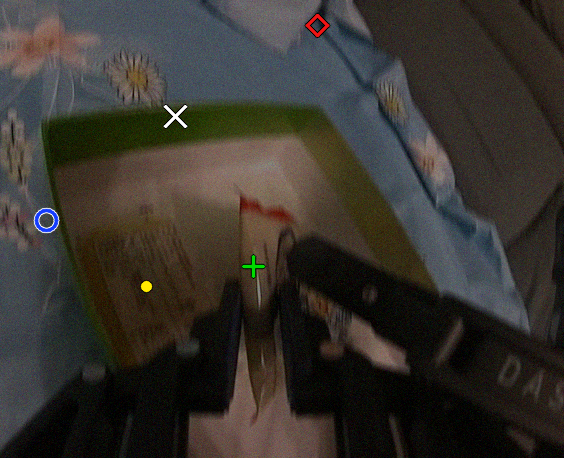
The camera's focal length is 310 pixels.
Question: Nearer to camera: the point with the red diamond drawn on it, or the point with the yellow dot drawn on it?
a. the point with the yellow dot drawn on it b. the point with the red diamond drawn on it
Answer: a.

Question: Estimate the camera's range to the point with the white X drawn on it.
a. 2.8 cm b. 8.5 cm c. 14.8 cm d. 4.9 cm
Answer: c.

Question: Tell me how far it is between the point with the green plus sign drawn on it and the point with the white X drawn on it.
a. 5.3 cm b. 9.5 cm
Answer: b.

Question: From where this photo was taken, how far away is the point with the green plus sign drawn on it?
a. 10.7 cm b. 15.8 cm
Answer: a.

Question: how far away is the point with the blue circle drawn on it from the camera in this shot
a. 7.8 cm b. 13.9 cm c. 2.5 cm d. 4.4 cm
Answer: b.

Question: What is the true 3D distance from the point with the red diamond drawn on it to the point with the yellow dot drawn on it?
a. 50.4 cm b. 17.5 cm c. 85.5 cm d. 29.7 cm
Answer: a.

